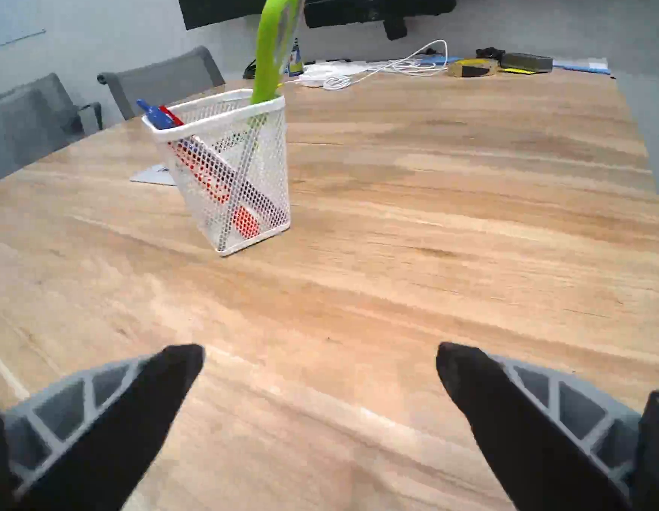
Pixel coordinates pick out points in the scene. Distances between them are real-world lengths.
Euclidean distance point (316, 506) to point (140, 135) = 825 millimetres
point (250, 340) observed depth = 218 millimetres
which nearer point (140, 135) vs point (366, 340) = point (366, 340)
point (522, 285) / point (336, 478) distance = 160 millimetres
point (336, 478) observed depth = 148 millimetres
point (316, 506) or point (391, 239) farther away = point (391, 239)
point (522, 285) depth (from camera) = 225 millimetres
